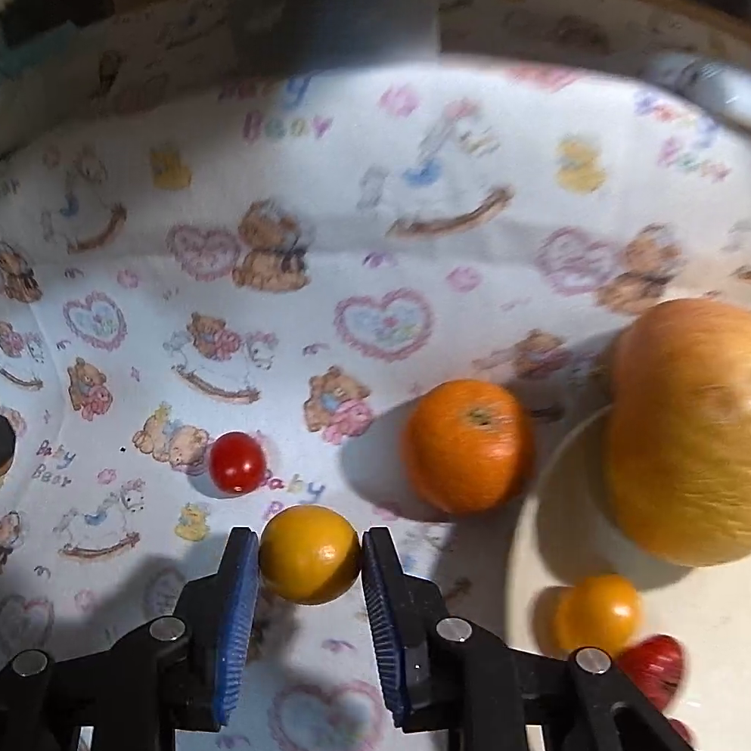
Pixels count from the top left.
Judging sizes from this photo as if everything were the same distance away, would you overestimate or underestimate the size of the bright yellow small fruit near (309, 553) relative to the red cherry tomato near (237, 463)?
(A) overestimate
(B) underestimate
A
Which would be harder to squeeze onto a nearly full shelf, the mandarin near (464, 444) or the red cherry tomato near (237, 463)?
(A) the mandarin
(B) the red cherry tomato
A
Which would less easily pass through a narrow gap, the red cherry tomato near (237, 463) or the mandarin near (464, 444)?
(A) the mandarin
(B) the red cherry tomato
A
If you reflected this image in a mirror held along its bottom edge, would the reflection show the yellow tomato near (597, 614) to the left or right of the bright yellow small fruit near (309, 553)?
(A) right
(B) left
A
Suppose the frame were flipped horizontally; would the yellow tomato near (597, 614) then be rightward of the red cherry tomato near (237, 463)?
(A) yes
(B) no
B
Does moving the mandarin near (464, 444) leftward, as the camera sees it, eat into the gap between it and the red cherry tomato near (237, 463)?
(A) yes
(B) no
A
